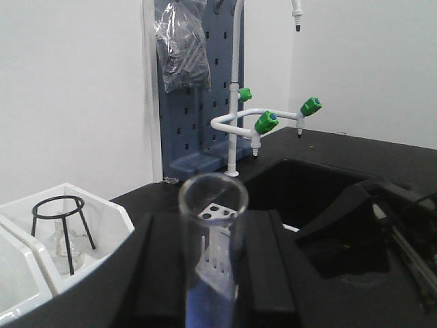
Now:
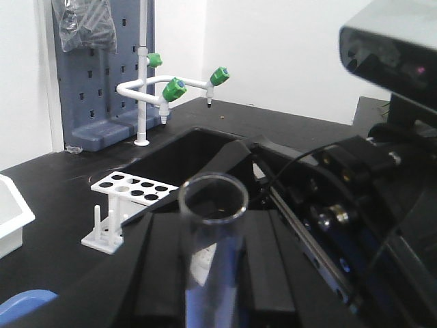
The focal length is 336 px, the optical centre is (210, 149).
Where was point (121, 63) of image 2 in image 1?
[213, 99]
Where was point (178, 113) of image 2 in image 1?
[266, 144]
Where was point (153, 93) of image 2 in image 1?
[242, 126]
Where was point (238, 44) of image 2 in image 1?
[327, 72]
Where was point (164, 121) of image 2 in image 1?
[255, 153]
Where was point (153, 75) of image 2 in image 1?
[242, 109]
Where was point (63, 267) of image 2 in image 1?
hidden
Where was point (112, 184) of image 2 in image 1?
[210, 215]
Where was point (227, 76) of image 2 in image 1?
[319, 106]
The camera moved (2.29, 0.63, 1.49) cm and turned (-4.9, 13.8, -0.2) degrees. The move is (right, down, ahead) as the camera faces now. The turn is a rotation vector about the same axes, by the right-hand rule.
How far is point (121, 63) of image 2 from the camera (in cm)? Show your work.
In image 1: (213, 99)
Lens distortion: small
Corrected for the turn = (213, 99) rotated by (4.9, -13.8, 0.2) degrees = (130, 67)
Disparity in x = 130 - 121 = 9 px, too small to triangulate
Depth by eye ~ 103.9 cm
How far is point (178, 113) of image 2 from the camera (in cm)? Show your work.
In image 1: (266, 144)
Lens distortion: small
Corrected for the turn = (266, 144) rotated by (4.9, -13.8, 0.2) degrees = (185, 115)
Disparity in x = 185 - 178 = 7 px, too small to triangulate
Depth by eye ~ 134.2 cm
